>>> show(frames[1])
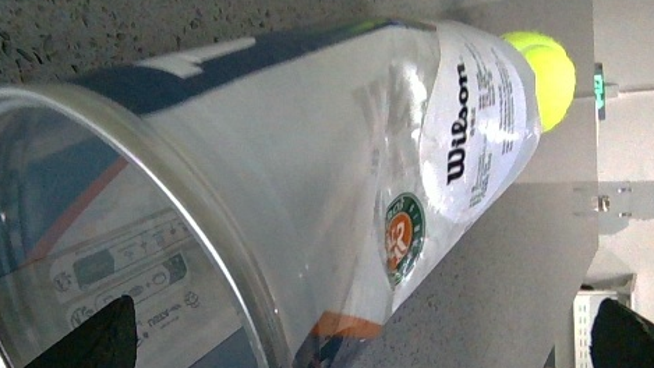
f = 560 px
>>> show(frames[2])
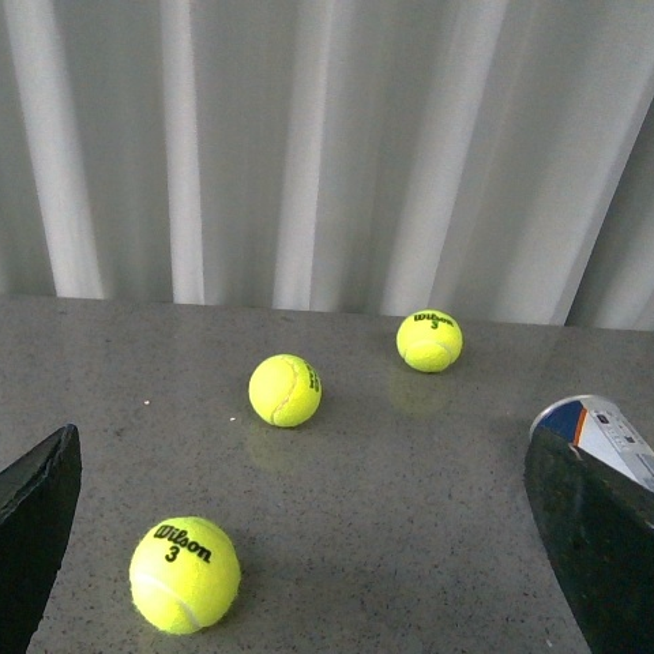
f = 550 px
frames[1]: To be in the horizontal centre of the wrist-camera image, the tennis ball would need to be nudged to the left.
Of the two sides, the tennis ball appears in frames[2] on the left.
